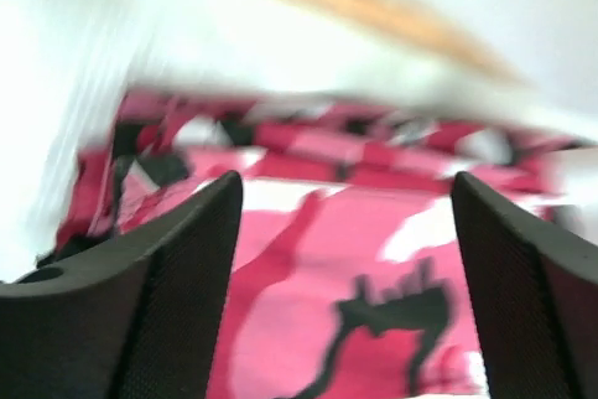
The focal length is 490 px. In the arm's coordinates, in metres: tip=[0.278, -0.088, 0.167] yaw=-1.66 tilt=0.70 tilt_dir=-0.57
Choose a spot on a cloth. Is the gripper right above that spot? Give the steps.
Cloth: pixel (348, 314)
Going straight down, the gripper lands at: (246, 86)
Gap right in the image ≈ 0.058 m
Gap up in the image ≈ -0.162 m
Image right, in the arm's axes = (cos(yaw), sin(yaw)) = (cos(-1.66), sin(-1.66)) = (-0.089, -0.996)
Image up, in the arm's axes = (-sin(yaw), cos(yaw)) = (0.996, -0.089)
Move = gap right × image right + gap up × image up = 0.058 × (-0.089, -0.996) + (-0.162) × (0.996, -0.089) = (-0.167, -0.043) m
Target = tip + move = (0.278, -0.088) + (-0.167, -0.043) = (0.111, -0.131) m
Length of the move = √((-0.167)² + (-0.043)²) = 0.172 m
Lined up (within 0.02 m)? 0.172 ≥ 0.02, so no
